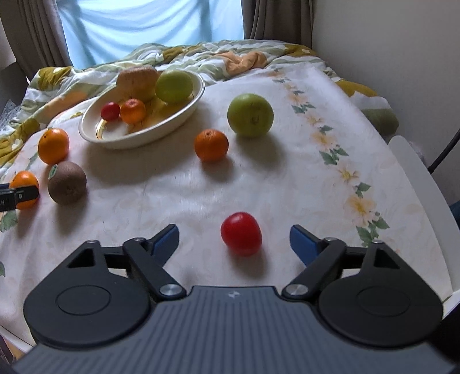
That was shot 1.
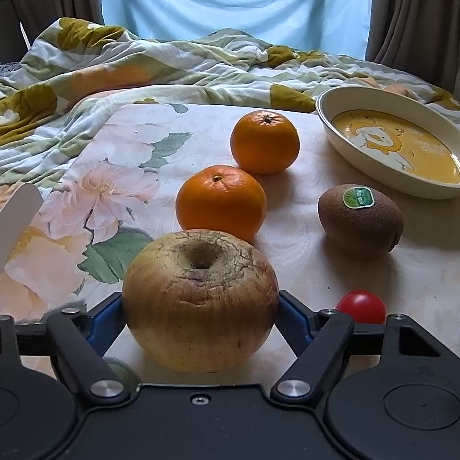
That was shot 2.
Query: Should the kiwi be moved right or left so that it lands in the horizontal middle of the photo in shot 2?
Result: Left
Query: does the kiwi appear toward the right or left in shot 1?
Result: Left
